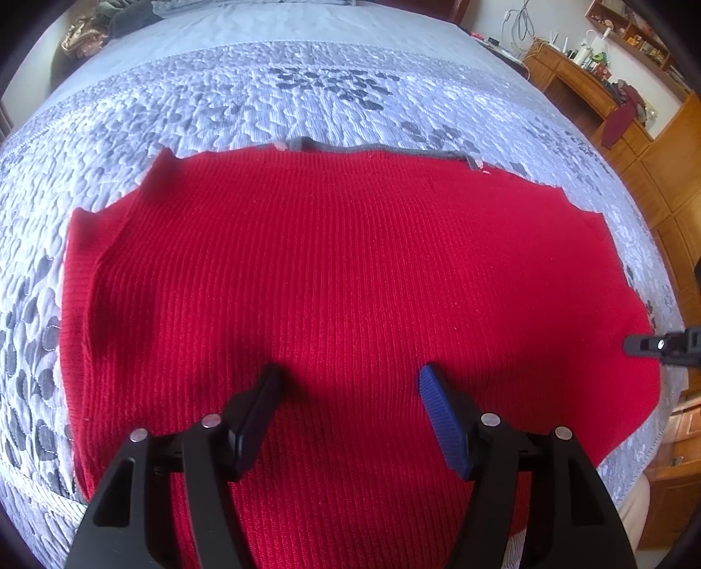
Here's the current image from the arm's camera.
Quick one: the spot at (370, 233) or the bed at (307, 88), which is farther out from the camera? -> Between the bed at (307, 88) and the spot at (370, 233), the greater distance from the camera belongs to the bed at (307, 88).
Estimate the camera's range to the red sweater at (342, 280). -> Seen from the camera, the red sweater at (342, 280) lies at a depth of 12.7 cm.
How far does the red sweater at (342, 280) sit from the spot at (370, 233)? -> The Euclidean distance from the spot at (370, 233) to the red sweater at (342, 280) measures 3.4 cm.
